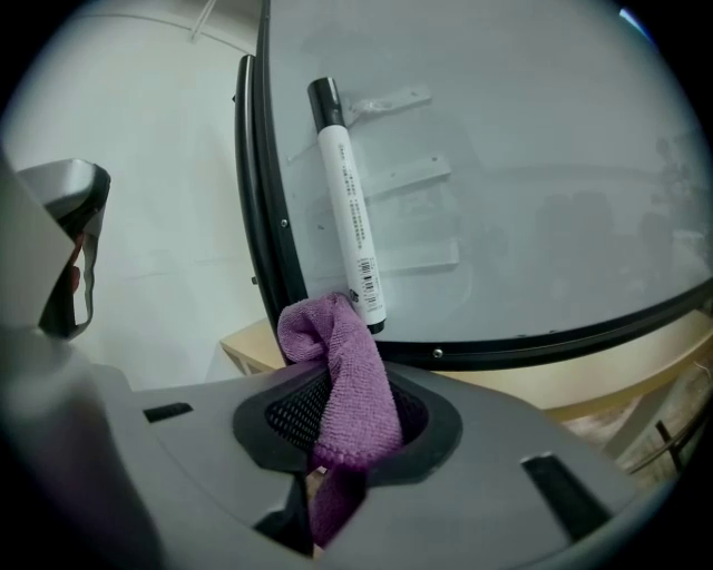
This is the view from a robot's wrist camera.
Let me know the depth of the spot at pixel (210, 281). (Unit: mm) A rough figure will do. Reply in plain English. Looking through the camera, the spot at pixel (210, 281) is about 374 mm away.
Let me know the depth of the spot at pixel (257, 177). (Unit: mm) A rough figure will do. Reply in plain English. Looking through the camera, the spot at pixel (257, 177) is about 109 mm away.
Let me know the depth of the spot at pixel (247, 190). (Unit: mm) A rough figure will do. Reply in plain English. Looking through the camera, the spot at pixel (247, 190) is about 108 mm away.
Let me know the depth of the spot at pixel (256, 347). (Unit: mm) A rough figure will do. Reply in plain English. Looking through the camera, the spot at pixel (256, 347) is about 359 mm away.
